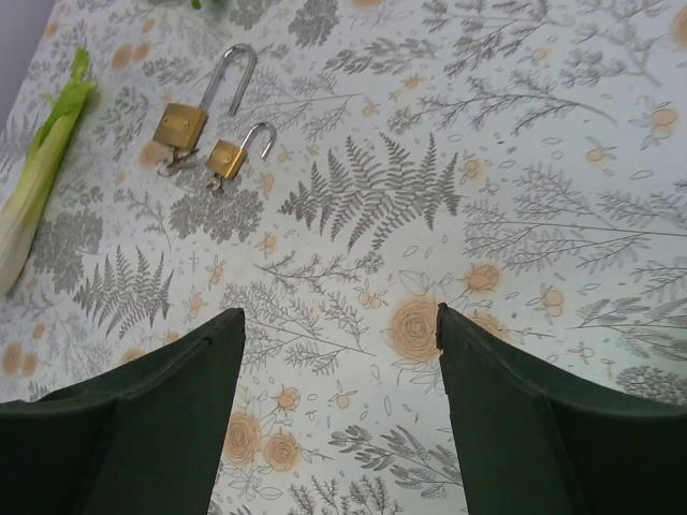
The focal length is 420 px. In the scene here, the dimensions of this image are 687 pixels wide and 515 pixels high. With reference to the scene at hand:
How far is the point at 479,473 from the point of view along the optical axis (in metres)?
0.103

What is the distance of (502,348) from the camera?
0.343ft

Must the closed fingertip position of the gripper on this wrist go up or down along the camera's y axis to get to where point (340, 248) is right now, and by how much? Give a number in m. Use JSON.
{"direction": "up", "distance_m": 0.030}

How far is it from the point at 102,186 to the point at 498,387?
0.536m

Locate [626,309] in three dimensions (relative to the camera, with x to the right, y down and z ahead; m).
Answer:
(0.165, 0.028, 0.244)

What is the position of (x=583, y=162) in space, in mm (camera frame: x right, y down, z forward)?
(156, -65, 272)

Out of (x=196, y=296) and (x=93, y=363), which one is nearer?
(x=196, y=296)

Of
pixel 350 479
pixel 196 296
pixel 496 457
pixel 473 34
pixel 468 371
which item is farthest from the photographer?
pixel 196 296

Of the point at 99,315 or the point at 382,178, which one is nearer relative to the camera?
the point at 382,178

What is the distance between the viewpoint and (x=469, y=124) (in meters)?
0.313

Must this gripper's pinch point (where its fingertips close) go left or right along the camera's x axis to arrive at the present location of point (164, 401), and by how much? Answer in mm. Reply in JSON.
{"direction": "left", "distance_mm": 34}

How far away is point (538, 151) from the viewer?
286 millimetres

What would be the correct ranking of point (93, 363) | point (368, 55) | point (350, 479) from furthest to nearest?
point (93, 363) > point (368, 55) > point (350, 479)

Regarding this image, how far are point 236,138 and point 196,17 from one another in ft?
0.649

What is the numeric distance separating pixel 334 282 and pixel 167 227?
0.678 ft

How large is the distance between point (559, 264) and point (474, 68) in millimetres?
165

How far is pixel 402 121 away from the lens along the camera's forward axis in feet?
1.114

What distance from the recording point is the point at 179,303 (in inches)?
15.77

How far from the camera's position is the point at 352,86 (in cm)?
36.9

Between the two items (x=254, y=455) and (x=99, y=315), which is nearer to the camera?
(x=254, y=455)

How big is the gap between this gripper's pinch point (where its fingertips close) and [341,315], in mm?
175

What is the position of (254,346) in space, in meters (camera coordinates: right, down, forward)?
(-0.074, 0.070, 0.352)

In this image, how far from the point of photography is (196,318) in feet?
1.269

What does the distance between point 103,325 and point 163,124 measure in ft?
0.731

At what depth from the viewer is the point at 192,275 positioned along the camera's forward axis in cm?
40.2

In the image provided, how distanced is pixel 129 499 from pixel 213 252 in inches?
13.34

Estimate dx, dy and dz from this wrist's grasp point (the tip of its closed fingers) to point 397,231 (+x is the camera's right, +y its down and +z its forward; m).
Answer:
(0.042, -0.043, 0.169)
